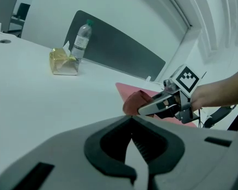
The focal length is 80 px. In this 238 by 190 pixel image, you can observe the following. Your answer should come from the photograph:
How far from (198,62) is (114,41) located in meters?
1.650

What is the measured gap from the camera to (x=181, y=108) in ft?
0.559

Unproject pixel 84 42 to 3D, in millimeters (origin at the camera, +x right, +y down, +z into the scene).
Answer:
(-171, -240, 327)

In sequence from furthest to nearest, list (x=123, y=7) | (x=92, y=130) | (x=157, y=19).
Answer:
1. (x=157, y=19)
2. (x=123, y=7)
3. (x=92, y=130)

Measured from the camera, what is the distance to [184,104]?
16.5 centimetres

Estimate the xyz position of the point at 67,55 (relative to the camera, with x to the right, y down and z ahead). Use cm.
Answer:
(-18.2, -12.7, 24.6)

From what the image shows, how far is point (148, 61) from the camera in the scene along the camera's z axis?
0.598 meters

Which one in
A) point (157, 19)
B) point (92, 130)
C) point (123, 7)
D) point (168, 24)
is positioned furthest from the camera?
point (168, 24)

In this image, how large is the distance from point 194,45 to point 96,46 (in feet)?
4.192

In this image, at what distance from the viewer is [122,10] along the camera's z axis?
1.584 feet

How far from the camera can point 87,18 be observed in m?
0.302

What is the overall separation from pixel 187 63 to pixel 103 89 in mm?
1271

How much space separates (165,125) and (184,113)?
0.165 meters

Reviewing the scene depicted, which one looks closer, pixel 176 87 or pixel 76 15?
pixel 176 87

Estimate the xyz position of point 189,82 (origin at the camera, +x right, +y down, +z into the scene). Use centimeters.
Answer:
(17.2, -2.4, 15.8)

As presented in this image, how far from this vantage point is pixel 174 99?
0.188 meters

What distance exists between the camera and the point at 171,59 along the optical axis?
101.7 cm

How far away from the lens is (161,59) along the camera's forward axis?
625 mm

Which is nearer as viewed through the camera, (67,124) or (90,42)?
(67,124)

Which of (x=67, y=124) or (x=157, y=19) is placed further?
(x=157, y=19)

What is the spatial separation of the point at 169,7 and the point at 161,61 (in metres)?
0.753

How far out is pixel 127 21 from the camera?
553 millimetres

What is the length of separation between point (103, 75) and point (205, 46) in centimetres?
192.7
